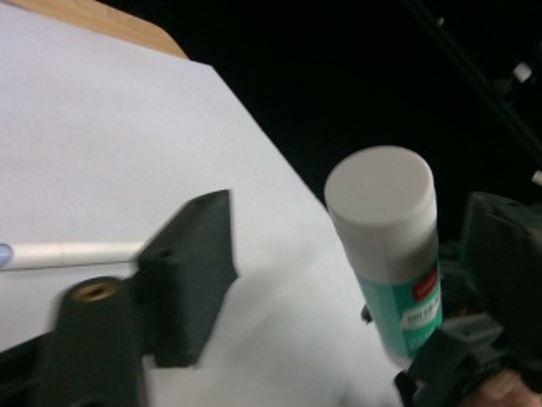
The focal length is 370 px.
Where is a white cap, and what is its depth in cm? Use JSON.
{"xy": [381, 182], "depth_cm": 8.7}
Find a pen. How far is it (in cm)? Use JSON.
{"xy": [4, 256], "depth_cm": 16.5}
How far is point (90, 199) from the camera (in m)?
0.233
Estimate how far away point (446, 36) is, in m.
1.025
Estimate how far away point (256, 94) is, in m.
1.207
